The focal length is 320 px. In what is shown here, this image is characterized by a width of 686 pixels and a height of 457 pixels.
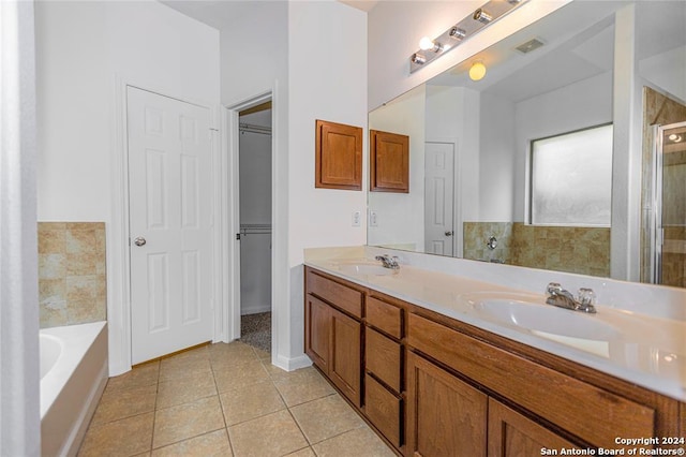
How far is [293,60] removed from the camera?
2191mm

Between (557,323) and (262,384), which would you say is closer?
(557,323)

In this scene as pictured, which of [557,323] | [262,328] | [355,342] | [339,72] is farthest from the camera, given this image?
[262,328]

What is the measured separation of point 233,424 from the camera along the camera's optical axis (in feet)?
5.45

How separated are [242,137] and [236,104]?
1009 millimetres

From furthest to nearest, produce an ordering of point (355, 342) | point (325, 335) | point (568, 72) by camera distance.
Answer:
point (325, 335) → point (355, 342) → point (568, 72)

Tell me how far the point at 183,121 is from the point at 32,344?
2.32m

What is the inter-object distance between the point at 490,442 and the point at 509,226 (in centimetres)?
90

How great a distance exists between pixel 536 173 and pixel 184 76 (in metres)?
2.58

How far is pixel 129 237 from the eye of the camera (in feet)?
7.40

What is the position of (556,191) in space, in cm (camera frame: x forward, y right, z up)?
(131, 88, 15)

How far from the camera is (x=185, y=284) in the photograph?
8.43 ft

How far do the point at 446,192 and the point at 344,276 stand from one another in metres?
0.76

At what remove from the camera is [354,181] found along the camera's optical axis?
2439mm

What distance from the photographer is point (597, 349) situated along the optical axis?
72 centimetres

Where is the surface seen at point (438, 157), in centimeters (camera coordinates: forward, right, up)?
(190, 57, 42)

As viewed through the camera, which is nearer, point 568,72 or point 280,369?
point 568,72

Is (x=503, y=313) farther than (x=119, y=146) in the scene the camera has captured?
No

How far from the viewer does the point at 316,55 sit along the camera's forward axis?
229 centimetres

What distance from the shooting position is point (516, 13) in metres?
1.42

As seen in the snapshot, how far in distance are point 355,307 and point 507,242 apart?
2.59ft

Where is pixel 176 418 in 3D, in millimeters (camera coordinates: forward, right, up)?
(1703, -891, -1017)

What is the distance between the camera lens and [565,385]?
0.75 m
